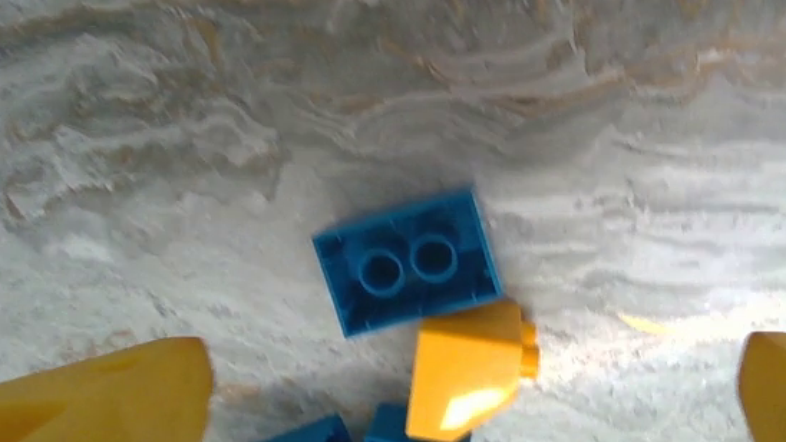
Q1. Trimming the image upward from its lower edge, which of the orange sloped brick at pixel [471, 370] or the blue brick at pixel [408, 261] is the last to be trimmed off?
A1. the blue brick

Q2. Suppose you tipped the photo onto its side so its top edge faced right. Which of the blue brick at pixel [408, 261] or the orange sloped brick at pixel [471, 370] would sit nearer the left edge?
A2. the orange sloped brick

